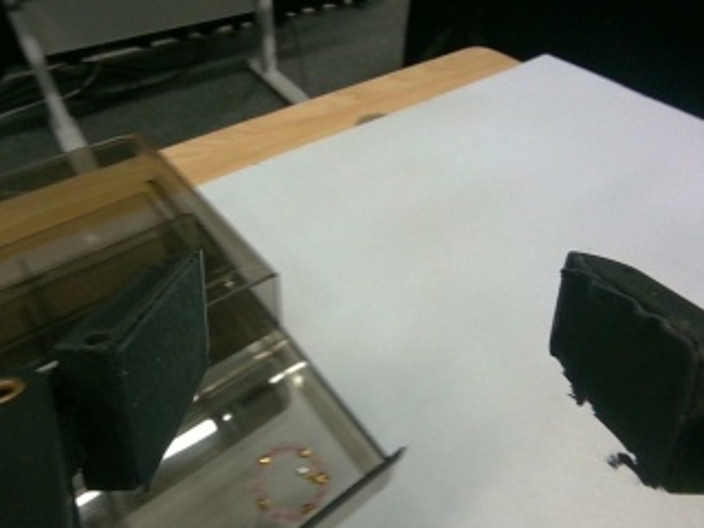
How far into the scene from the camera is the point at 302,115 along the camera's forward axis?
50.2cm

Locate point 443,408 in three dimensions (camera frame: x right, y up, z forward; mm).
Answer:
(50, -78, 261)

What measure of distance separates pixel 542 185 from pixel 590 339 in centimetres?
34.1

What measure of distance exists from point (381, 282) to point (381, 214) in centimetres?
6.9

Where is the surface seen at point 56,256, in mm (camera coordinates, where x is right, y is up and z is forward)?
(-168, 4, 265)

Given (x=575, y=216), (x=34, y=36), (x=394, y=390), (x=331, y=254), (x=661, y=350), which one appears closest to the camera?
(x=661, y=350)

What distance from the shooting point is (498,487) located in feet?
0.77

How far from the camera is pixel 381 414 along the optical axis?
0.26 meters

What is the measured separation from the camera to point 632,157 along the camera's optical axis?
43.4cm

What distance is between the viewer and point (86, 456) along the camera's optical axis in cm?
6.9

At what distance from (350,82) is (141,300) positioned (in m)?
1.88

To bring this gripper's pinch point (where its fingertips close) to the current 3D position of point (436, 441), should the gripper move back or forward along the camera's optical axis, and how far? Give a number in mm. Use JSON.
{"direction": "forward", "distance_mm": 134}

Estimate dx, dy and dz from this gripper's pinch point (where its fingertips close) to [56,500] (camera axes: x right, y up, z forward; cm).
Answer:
(-3.6, -1.6, -6.7)

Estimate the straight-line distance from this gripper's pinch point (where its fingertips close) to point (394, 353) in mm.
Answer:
177

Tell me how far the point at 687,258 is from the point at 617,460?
0.593 feet

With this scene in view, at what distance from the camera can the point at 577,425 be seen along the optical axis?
25.8 centimetres

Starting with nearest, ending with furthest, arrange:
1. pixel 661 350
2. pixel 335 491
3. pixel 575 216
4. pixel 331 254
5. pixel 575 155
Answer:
pixel 661 350 < pixel 335 491 < pixel 331 254 < pixel 575 216 < pixel 575 155

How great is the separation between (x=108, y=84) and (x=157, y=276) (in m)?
2.01

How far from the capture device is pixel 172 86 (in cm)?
176.4

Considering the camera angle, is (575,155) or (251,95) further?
(251,95)

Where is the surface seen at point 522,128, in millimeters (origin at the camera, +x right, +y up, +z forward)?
(163, 129, 461)

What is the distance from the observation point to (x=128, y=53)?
1.88 metres

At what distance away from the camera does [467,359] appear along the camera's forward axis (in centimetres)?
28.3

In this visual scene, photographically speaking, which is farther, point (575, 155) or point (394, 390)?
point (575, 155)

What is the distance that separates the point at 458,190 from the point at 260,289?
0.25 m

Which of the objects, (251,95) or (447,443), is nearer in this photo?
(447,443)

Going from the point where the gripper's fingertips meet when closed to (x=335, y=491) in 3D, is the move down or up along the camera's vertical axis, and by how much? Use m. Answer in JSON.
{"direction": "down", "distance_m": 0.102}
